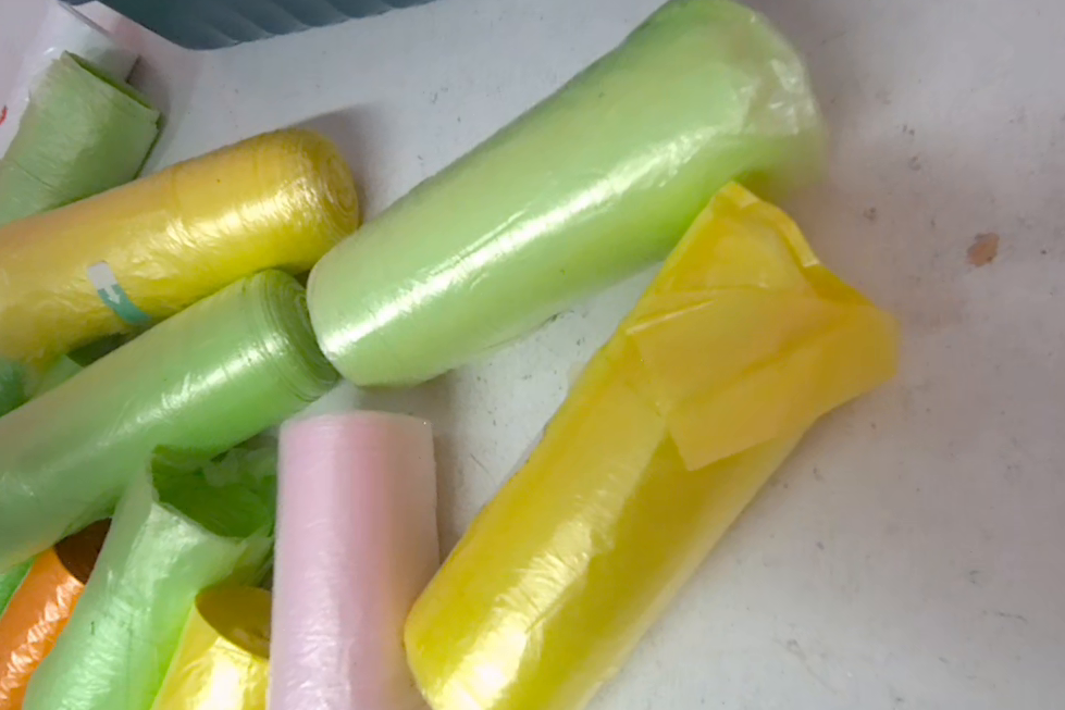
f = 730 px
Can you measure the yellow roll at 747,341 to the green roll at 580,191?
Around 6.1 centimeters.
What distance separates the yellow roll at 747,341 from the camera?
Around 16.4 centimeters.
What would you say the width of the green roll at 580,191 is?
Around 5.1 centimeters.
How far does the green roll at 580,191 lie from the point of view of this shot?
Around 19.8 centimeters.
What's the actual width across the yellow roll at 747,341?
Around 4.9 centimeters.
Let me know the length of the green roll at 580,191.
Around 15.4 centimeters.
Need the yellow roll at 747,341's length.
Around 13.9 centimeters.
